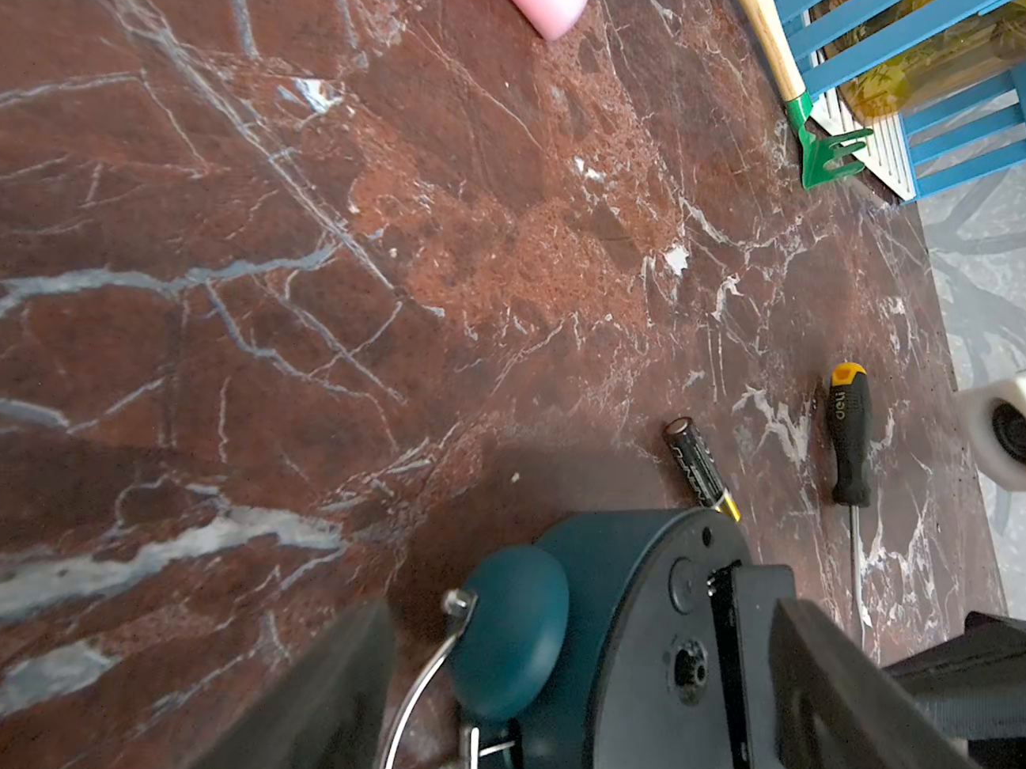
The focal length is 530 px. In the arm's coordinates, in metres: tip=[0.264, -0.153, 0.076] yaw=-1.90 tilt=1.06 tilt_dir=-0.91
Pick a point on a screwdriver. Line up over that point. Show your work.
Screwdriver: pixel (848, 401)
Going straight down, the gripper lands at: (437, 606)
Gap right in the image ~ 0.286 m
Gap up in the image ~ 0.090 m
Image right, in the arm's axes = (cos(yaw), sin(yaw)) = (cos(-1.90), sin(-1.90)) = (-0.323, -0.946)
Image up, in the arm's axes = (-sin(yaw), cos(yaw)) = (0.946, -0.323)
Move = gap right * image right + gap up * image up = 0.286 * (-0.323, -0.946) + 0.090 * (0.946, -0.323) = (-0.007, -0.300) m
Target = tip + move = (0.264, -0.153) + (-0.007, -0.300) = (0.257, -0.453) m
Distance to move = sqrt((-0.007)**2 + (-0.300)**2) = 0.300 m
Lined up before the move (within 0.02 m)? 0.300 >= 0.02, so no
